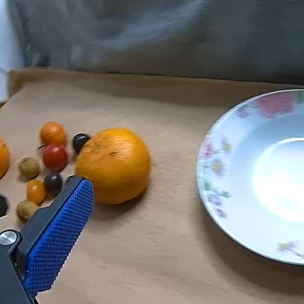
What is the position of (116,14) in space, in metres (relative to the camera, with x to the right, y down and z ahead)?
(-0.049, -0.165, 0.303)

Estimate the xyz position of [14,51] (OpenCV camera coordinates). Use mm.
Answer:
(-279, -180, 465)

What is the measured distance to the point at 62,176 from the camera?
1.003 feet

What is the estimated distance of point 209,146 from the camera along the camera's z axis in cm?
23.4

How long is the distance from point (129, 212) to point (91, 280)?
0.243 feet

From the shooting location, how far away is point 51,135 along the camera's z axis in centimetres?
32.1

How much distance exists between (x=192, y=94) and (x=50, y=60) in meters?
0.292

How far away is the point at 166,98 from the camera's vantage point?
33.5 centimetres

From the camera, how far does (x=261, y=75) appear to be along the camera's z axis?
0.268 meters

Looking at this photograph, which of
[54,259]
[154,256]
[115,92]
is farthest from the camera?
[115,92]

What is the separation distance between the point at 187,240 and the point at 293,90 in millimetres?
180

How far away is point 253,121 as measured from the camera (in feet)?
0.815

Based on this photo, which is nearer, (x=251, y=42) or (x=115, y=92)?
(x=251, y=42)

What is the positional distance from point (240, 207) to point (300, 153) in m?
0.082

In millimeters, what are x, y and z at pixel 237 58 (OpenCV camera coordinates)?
(88, -98, 264)

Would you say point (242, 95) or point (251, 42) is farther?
point (242, 95)

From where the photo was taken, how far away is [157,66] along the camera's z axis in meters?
0.324

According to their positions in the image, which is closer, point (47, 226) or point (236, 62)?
point (47, 226)

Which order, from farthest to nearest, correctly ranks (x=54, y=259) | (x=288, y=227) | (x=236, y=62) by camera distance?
(x=236, y=62)
(x=288, y=227)
(x=54, y=259)

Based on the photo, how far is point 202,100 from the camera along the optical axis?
31.2 centimetres

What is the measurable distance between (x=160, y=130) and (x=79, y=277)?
17.8 cm

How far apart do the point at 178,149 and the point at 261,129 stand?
86 millimetres

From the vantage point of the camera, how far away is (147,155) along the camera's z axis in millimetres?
241
